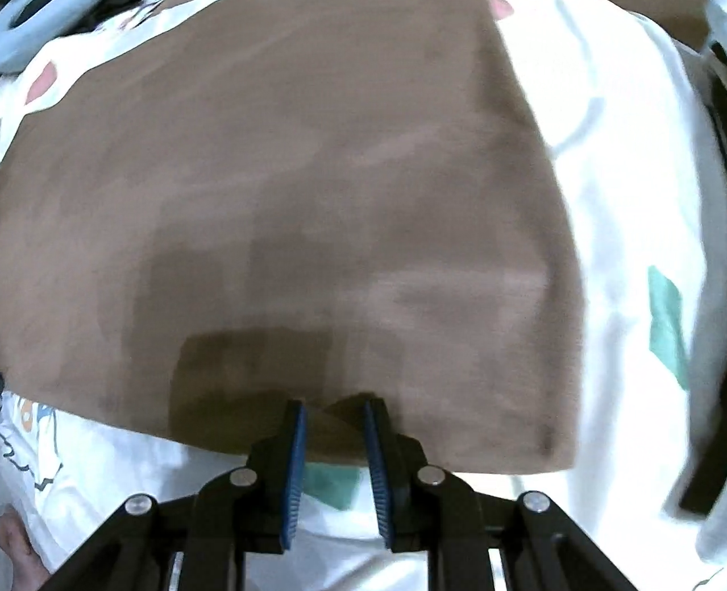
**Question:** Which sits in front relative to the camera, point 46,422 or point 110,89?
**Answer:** point 46,422

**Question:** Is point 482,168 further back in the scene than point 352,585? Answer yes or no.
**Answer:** yes

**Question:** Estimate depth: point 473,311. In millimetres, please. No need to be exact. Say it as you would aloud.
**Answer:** one hundred nineteen millimetres

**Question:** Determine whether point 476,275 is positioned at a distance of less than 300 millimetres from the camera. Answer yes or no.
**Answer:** yes

